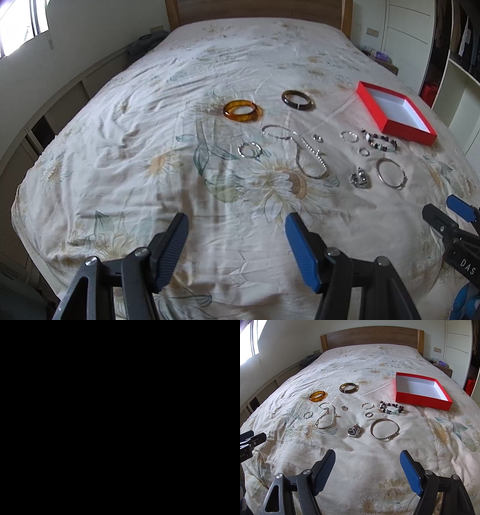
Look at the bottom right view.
* **the bed near column 441, row 460 camera depth:** 0.159 meters.
* **the point at column 340, row 506 observed depth:** 0.125 meters.
* **the point at column 335, row 475 camera distance:** 0.168 meters.
* **the point at column 340, row 428 depth from viewpoint:** 0.267 meters.
* **nearer the camera, the point at column 342, row 365 or the point at column 407, row 446:** The point at column 407, row 446.
* **closest to lens, the point at column 284, row 441 or the point at column 445, row 446:** The point at column 445, row 446.
